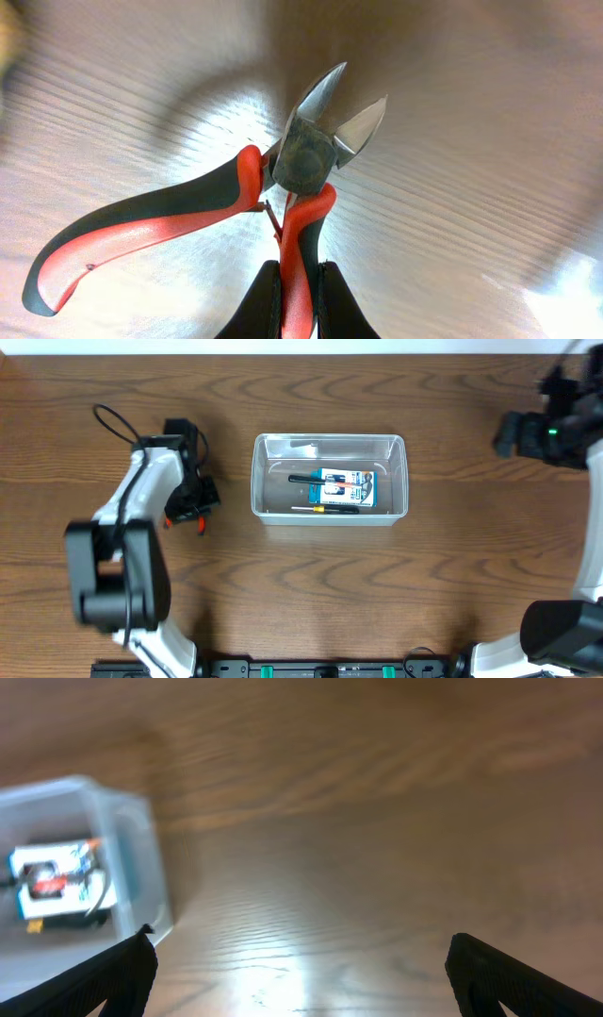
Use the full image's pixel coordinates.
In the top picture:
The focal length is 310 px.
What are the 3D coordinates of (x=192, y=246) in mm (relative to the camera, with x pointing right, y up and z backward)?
(-56, -38, -152)

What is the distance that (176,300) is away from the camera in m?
0.169

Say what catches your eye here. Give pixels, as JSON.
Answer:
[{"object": "cutters", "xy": [189, 226]}]

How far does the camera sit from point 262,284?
2.95 inches

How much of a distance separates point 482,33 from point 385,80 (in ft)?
0.122

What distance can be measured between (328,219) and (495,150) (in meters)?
0.077

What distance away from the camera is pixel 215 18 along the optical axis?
0.355 feet

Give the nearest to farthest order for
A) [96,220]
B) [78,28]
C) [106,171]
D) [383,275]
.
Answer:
[96,220], [78,28], [106,171], [383,275]

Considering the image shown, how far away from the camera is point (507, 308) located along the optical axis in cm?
16.7

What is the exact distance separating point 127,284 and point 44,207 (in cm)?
5.7

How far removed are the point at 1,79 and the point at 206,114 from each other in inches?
3.16

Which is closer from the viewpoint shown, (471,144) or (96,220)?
(96,220)

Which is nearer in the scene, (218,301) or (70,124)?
(70,124)

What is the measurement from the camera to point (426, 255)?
0.500ft

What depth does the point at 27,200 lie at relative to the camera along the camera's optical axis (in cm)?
14.3

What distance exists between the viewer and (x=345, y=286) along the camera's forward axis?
0.075 meters

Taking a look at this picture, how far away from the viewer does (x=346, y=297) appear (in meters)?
0.069

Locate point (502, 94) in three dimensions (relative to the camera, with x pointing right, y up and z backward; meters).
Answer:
(0.077, 0.029, -0.117)
